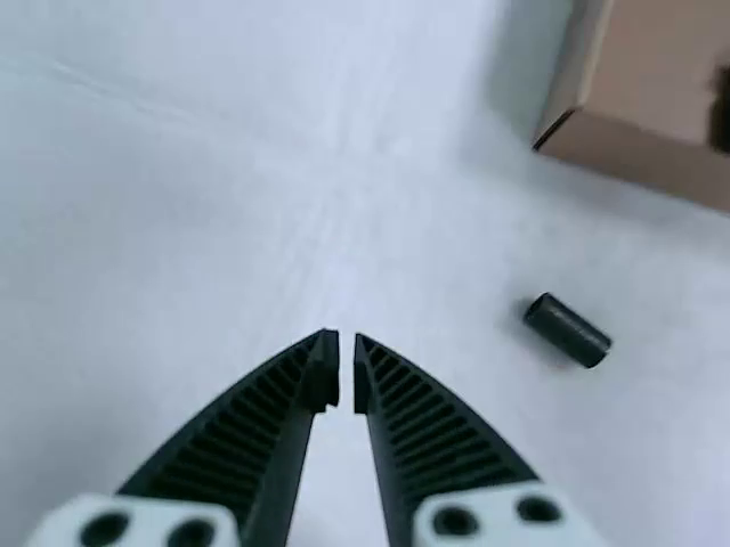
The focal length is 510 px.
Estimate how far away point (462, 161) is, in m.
0.25
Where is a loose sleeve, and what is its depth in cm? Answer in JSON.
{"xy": [567, 331], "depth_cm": 22.2}
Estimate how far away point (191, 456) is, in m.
0.09
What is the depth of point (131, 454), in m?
0.23
